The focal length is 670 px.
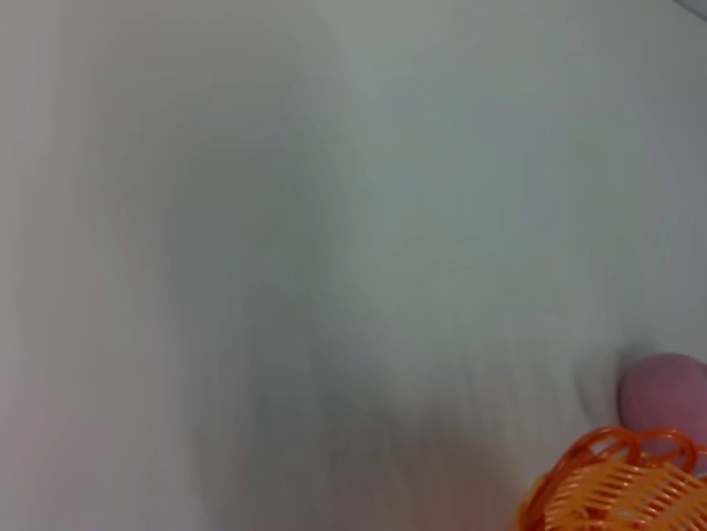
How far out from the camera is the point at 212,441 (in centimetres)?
19.7

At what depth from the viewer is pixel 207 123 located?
0.230 m

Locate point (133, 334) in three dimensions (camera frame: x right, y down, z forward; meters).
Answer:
(-0.060, 0.019, 0.191)

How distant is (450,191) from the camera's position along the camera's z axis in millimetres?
305

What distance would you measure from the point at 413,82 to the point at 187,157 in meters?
0.132

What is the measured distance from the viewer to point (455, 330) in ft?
0.922

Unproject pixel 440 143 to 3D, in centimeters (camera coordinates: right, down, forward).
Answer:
(4.3, -5.8, 31.1)

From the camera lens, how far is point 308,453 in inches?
8.53

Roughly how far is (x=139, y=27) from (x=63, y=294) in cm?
9.7

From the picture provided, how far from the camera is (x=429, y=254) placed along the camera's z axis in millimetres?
284

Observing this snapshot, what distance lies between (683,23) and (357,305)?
1.587 feet

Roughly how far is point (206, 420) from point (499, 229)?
18.0 cm

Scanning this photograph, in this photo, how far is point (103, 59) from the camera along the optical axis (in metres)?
0.213

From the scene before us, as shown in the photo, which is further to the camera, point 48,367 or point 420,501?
point 420,501

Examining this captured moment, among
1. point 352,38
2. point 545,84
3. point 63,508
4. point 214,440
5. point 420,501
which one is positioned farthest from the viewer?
point 545,84

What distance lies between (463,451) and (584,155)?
215 mm

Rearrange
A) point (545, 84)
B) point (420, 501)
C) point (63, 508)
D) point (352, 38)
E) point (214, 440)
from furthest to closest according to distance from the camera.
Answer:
1. point (545, 84)
2. point (352, 38)
3. point (420, 501)
4. point (214, 440)
5. point (63, 508)

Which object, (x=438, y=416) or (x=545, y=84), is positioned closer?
(x=438, y=416)

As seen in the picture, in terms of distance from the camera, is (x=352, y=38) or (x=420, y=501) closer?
(x=420, y=501)

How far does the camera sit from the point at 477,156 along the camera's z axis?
32.8cm

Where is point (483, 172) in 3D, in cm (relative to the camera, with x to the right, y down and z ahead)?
(6.6, -4.7, 32.6)

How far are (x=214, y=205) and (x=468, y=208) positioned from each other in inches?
5.27

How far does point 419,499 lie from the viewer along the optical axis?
0.791 ft
